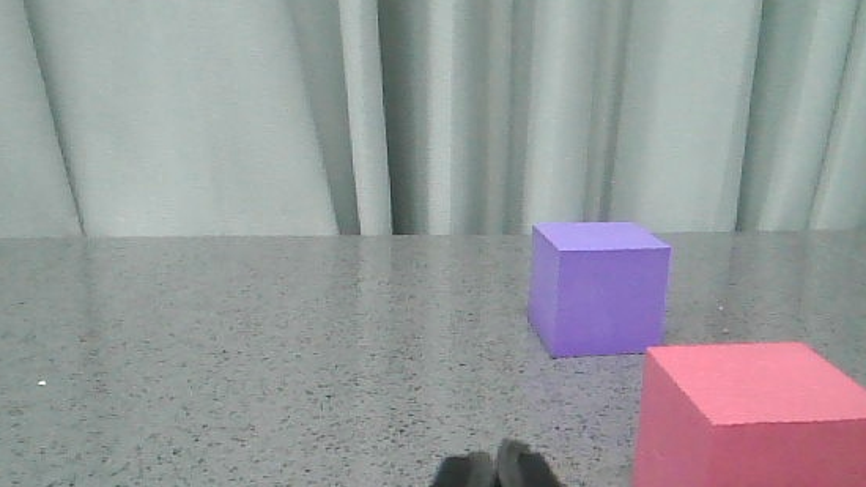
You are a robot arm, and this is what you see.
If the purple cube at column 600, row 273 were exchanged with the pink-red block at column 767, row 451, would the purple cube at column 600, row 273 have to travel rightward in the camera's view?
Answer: yes
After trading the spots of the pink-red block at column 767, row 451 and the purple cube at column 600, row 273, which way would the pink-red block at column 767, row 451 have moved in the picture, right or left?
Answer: left
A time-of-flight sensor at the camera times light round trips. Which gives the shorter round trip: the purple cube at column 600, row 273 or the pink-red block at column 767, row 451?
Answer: the pink-red block
